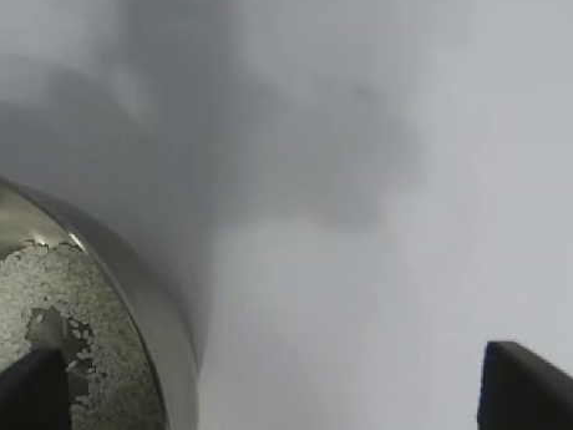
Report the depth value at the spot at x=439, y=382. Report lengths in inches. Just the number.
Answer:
11.7
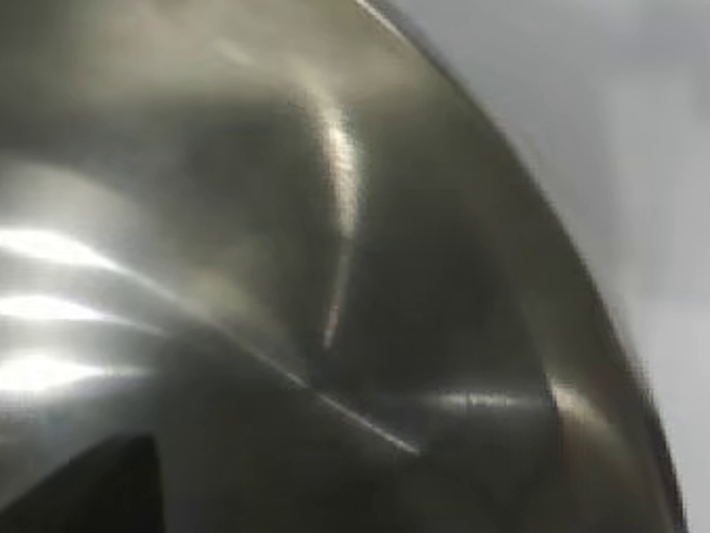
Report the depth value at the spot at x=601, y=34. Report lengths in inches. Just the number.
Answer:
8.5
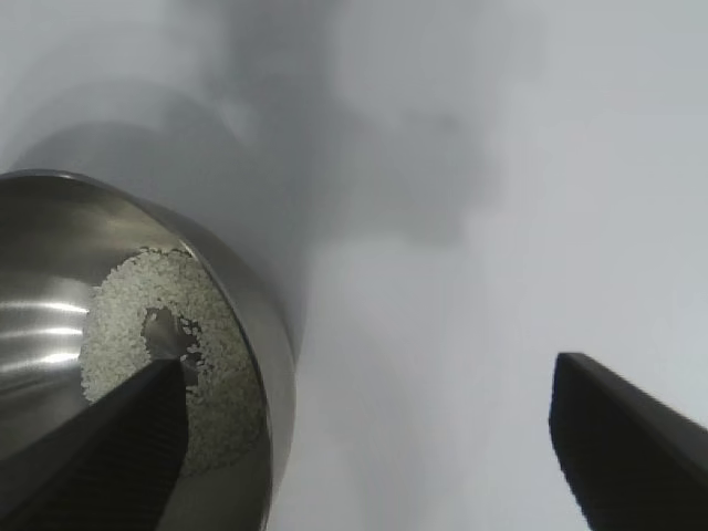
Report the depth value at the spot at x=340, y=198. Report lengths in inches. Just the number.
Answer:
12.5
